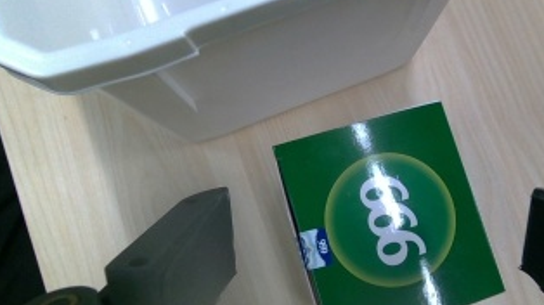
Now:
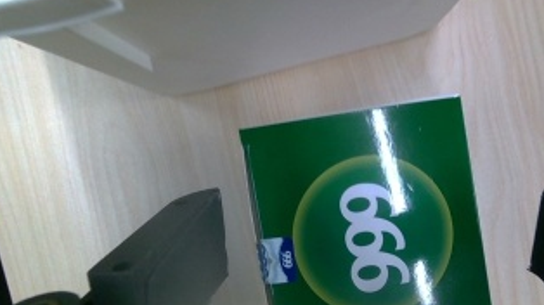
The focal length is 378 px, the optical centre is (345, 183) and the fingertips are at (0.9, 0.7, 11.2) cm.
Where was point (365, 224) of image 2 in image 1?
[383, 209]
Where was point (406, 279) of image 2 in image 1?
[423, 251]
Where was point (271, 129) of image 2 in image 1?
[297, 142]
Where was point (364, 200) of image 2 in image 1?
[379, 189]
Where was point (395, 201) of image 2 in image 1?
[405, 188]
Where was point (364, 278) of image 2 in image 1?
[388, 253]
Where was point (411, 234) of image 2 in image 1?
[421, 213]
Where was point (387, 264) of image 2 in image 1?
[405, 240]
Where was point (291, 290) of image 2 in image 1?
[329, 272]
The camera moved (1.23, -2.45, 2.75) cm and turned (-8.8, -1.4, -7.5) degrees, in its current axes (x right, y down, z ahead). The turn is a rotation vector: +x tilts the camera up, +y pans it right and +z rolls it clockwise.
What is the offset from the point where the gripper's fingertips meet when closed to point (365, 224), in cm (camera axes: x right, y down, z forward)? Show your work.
Match in image 1: (383, 209)
Lens distortion: small
With the camera's turn undone = (383, 209) rotated by (8.8, 1.4, 7.5) degrees = (392, 156)
Parallax in y = 156 − 224 = -68 px
Pixels from centre = 156 − 183 = -27 px
Depth = (focal length × move down − pixels from centre × move ahead) / parallax = (378 × (-2.45) − (-27) × 2.75) / (-68) = (-926.1 − (-74.25)) / (-68) = -851.85 / (-68) = 12.5 cm
Right of the camera = (x − centre x) × depth / focal length = (365 − 345) × 12.5 / 378 = 0.7 cm
Down from the camera = (y − centre y) × depth / focal length = (224 − 183) × 12.5 / 378 = 1.4 cm
Offset = (right, down, depth) − fingertips = (0.7, 1.4, 12.5) − (0.9, 0.7, 11.2) = (-0.2, 0.7, 1.3) cm
Is that point where the fingertips would close? maybe
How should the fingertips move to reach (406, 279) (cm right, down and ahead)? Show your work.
Match in image 1: (423, 251)
Lens distortion: small
With the camera's turn undone = (423, 251) rotated by (8.8, 1.4, 7.5) degrees = (426, 203)
Parallax in y = 203 − 279 = -76 px
Pixels from centre = 203 − 183 = 20 px
Depth = (focal length × move down − pixels from centre × move ahead) / parallax = (378 × (-2.45) − 20 × 2.75) / (-76) = (-926.1 − 55) / (-76) = -981.1 / (-76) = 12.9 cm
Right of the camera = (x − centre x) × depth / focal length = (406 − 345) × 12.9 / 378 = 2.1 cm
Down from the camera = (y − centre y) × depth / focal length = (279 − 183) × 12.9 / 378 = 3.3 cm
Offset = (right, down, depth) − fingertips = (2.1, 3.3, 12.9) − (0.9, 0.7, 11.2) = (1.2, 2.6, 1.7) cm
Is that point where the fingertips would close? no
